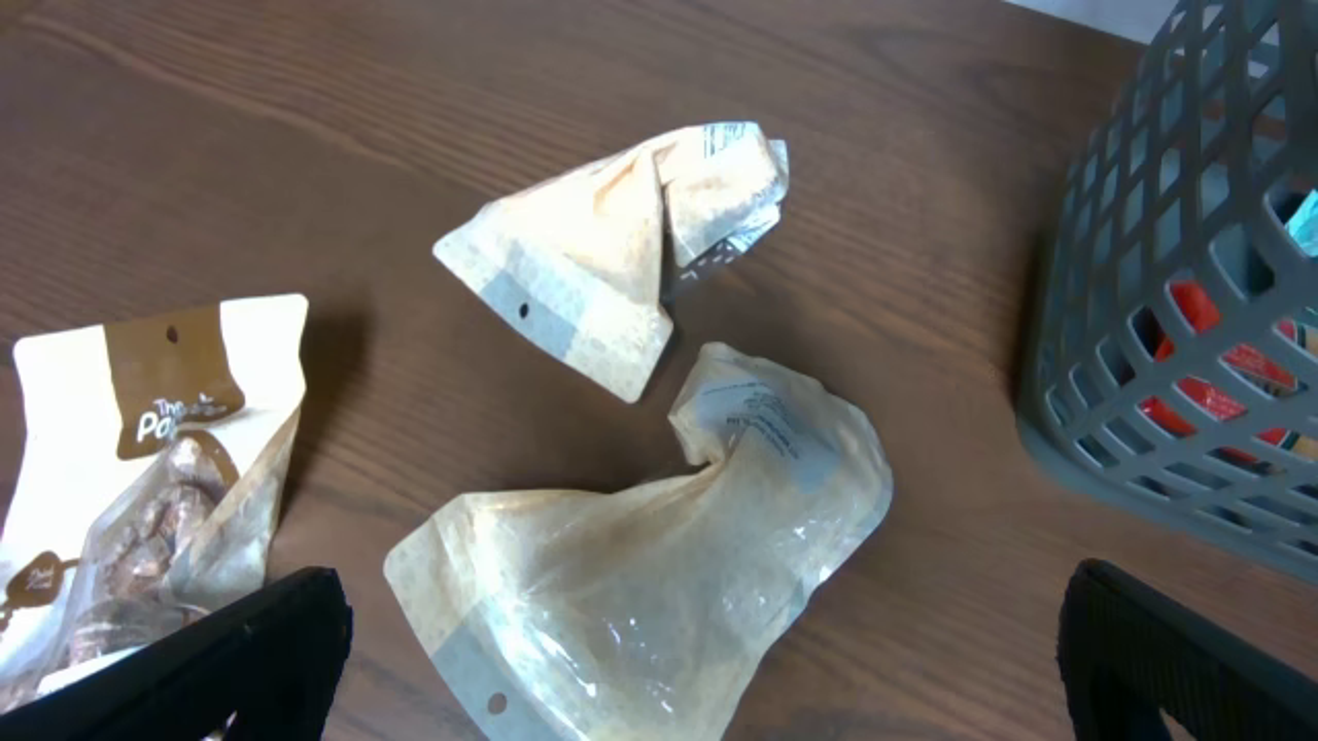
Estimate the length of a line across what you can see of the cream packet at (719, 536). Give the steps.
True size: about 21.2 cm
Endpoints: (458, 696), (878, 440)
Apparent size = sqrt((878 - 458)^2 + (696 - 440)^2) = 492 px
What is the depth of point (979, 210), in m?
0.423
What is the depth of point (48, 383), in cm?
31.2
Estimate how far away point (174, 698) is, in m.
0.066
